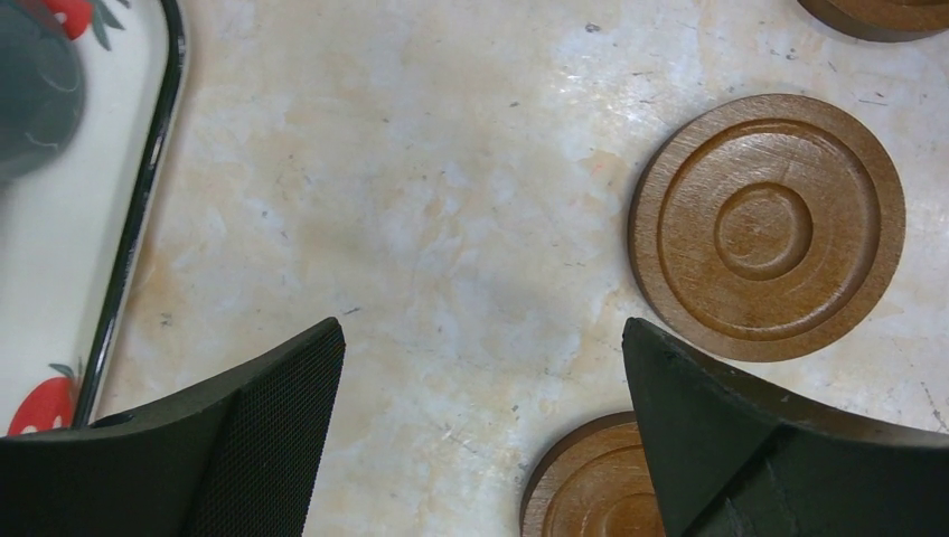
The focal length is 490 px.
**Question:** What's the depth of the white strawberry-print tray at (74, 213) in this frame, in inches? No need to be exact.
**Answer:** Close to 8 in.

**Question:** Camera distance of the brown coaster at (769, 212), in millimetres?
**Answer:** That's 199 mm.

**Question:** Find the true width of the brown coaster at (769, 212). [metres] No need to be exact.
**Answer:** Looks like 0.11 m.

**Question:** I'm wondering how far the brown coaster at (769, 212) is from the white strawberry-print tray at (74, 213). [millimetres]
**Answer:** Looks like 296 mm.

